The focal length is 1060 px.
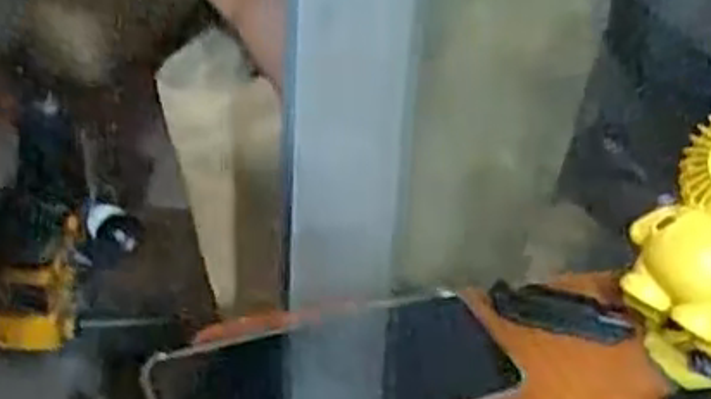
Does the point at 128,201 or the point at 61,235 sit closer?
the point at 61,235

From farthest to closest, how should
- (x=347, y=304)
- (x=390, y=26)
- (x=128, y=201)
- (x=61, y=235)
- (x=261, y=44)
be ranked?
(x=128, y=201), (x=61, y=235), (x=261, y=44), (x=390, y=26), (x=347, y=304)

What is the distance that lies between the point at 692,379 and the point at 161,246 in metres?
0.91

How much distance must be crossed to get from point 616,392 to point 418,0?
0.24 m

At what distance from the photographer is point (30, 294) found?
1.21m

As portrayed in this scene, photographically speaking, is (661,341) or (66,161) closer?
(661,341)

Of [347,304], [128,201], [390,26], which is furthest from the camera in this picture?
[128,201]

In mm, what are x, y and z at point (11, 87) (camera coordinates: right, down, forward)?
(-469, -153, 1460)

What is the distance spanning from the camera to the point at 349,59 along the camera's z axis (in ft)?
2.25

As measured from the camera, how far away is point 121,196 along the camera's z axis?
55.17 inches

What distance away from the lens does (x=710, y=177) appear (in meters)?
0.45

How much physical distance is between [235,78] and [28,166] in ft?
2.79

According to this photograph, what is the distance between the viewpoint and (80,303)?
127.3 cm

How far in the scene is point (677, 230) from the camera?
46.5cm

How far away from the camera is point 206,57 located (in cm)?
69.2

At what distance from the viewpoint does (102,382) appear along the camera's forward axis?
133.4 centimetres

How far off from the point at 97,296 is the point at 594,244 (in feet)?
2.36

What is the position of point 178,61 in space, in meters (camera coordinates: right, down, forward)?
(-0.115, -0.090, 0.692)

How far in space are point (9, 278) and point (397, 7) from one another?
2.454 feet

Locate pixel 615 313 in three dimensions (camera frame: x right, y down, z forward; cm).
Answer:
(13.3, 5.8, 53.7)

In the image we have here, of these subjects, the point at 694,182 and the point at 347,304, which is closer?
the point at 694,182

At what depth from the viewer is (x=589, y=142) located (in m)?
0.78

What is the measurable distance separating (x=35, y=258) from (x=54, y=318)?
0.257 feet
